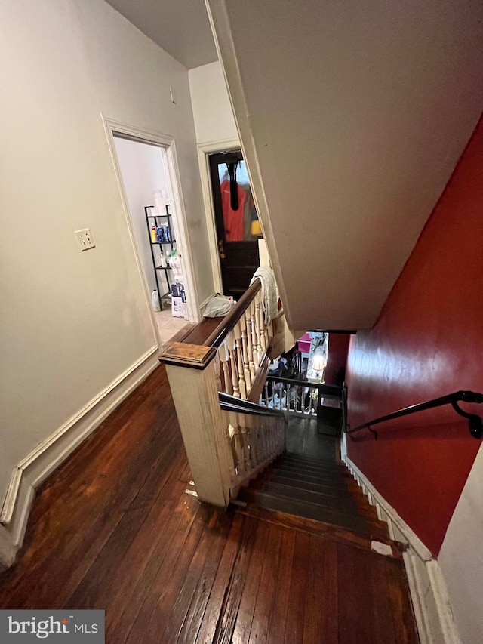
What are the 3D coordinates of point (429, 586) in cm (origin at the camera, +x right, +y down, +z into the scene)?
(63, 89, 88)

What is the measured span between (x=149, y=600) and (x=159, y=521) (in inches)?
11.6

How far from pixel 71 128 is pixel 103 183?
0.33 m

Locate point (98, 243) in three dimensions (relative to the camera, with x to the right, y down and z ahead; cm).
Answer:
(-100, -55, 183)

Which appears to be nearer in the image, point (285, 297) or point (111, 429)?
point (285, 297)

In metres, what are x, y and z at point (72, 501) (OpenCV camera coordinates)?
(-0.92, 0.97, 1.41)

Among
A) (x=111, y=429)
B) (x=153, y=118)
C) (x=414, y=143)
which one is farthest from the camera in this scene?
(x=153, y=118)

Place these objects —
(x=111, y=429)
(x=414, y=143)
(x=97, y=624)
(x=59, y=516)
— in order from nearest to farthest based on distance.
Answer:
(x=414, y=143) < (x=97, y=624) < (x=59, y=516) < (x=111, y=429)

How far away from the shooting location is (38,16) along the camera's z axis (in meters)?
1.41

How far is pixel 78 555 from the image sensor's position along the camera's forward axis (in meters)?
1.18

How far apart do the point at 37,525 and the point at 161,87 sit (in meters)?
3.43

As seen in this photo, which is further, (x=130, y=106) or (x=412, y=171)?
(x=130, y=106)

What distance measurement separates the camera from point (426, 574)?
0.91m

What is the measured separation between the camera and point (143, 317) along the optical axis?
7.61 feet

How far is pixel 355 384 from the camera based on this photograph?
8.68 ft

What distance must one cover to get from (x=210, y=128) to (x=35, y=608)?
397cm

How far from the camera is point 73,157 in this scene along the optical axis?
1.65 meters

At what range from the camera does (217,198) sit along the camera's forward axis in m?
3.41

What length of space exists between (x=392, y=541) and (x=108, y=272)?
7.43ft

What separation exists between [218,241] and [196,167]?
92cm

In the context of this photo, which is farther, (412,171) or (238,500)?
(238,500)

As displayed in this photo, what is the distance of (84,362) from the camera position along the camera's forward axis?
178 centimetres

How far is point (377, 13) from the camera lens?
1.56 ft
